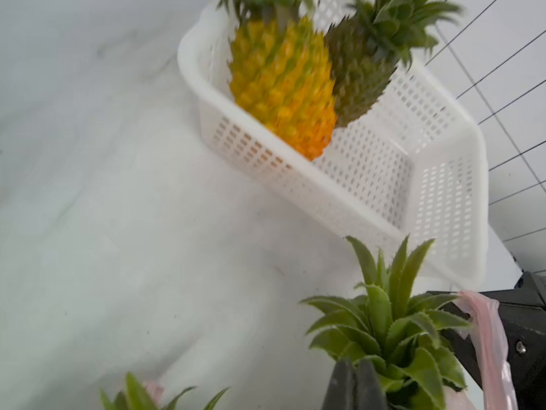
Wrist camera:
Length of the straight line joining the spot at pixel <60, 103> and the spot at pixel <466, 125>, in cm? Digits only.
45.2
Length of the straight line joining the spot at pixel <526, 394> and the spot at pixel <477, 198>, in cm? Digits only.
22.3
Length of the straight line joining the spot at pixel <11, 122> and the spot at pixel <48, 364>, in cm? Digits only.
16.4
